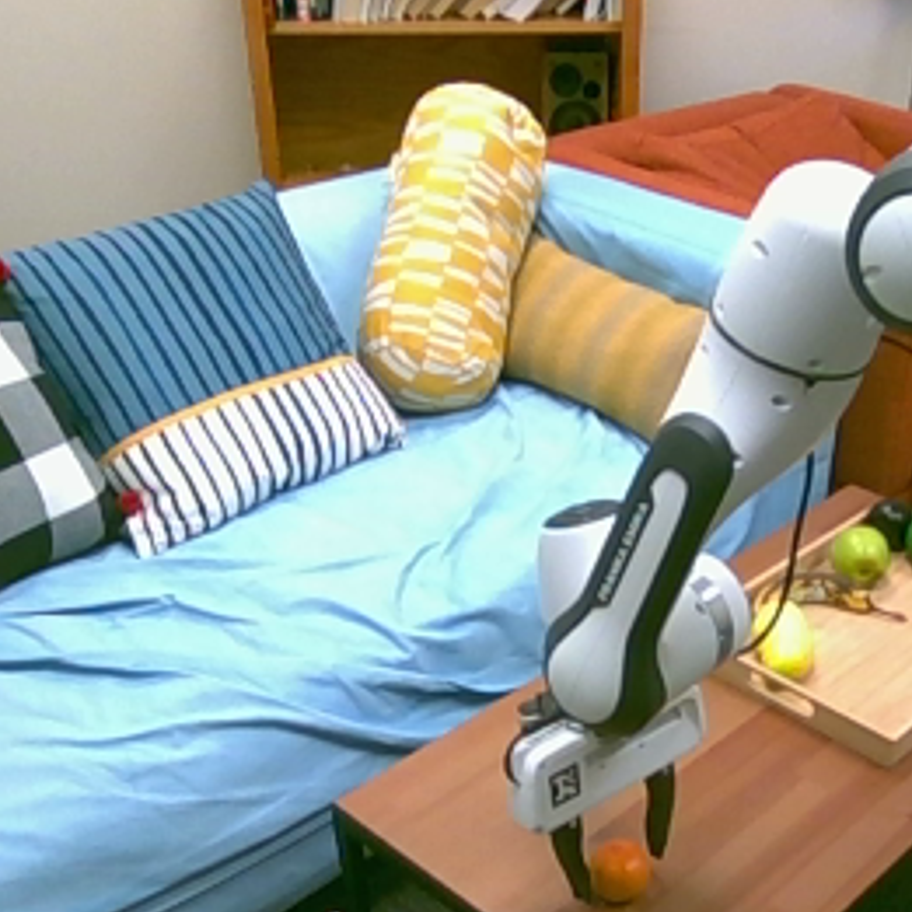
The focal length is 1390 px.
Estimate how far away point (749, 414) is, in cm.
90.2
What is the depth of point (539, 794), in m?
1.131
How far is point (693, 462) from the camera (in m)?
0.907
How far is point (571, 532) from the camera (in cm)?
107.4
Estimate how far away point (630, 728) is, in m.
1.008
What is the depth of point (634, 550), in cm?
94.8
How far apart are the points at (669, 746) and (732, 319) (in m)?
0.440
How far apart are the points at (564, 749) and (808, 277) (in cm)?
44.9
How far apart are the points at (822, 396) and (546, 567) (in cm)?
28.6
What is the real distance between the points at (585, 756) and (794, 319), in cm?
43.6
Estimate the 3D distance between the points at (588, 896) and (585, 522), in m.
0.341
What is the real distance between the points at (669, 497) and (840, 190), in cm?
22.0
